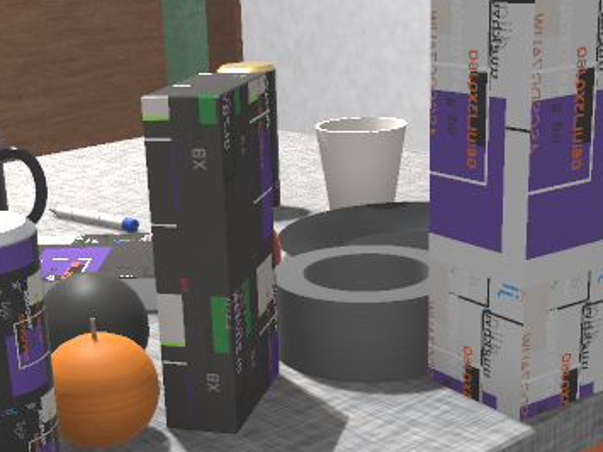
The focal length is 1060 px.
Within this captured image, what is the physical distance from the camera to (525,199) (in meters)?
0.52

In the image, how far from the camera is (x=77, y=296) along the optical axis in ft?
1.88

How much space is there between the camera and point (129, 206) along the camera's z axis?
1.03 m

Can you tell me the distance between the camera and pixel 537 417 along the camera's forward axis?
1.806ft

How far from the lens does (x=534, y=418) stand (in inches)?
21.60

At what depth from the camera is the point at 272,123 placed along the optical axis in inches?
37.84

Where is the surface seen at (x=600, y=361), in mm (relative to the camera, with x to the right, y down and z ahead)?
(157, 72, 573)

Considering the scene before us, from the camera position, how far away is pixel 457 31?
0.54 metres

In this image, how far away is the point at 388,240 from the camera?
86.4 centimetres

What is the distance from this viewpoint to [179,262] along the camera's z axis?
1.702ft
